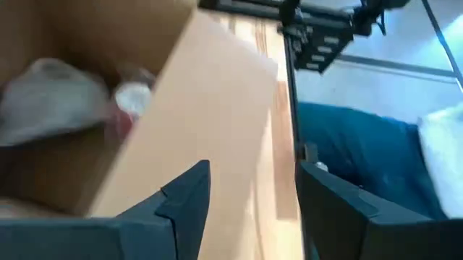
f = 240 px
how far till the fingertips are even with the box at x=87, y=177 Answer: 27.0 centimetres
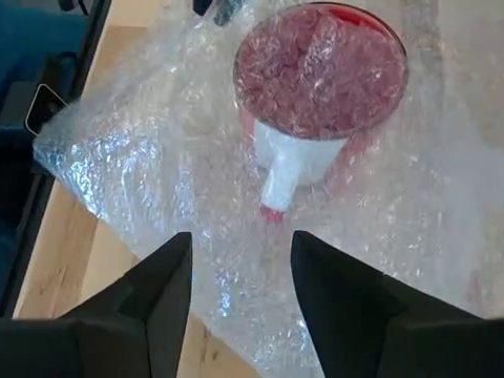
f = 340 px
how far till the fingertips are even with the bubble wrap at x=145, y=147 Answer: 17.5 centimetres
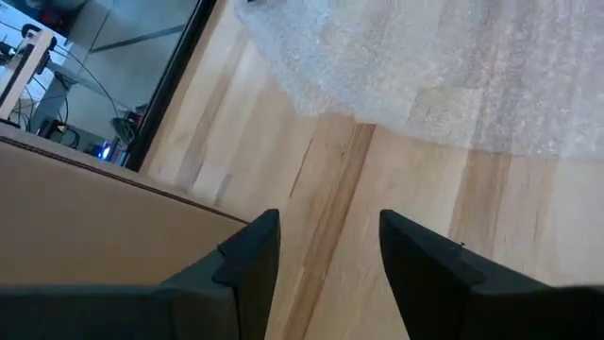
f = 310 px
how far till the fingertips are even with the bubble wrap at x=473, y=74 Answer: 12.0 centimetres
